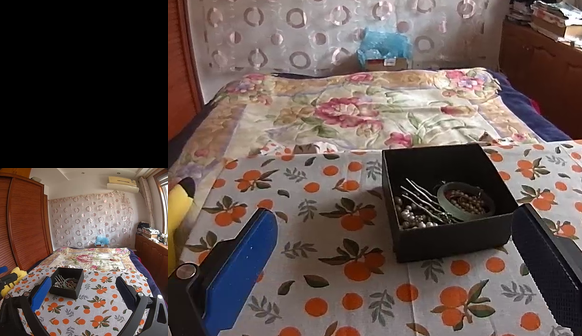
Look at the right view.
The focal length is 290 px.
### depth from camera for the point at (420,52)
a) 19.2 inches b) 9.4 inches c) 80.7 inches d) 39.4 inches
c) 80.7 inches

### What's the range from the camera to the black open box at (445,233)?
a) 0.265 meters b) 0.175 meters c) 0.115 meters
a) 0.265 meters

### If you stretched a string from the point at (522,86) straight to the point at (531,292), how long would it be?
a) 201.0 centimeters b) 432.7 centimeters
a) 201.0 centimeters

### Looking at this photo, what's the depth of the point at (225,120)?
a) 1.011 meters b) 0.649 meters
a) 1.011 meters

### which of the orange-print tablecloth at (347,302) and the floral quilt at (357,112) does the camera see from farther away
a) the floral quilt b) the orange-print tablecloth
a) the floral quilt

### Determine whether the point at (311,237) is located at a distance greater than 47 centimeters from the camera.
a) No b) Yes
a) No

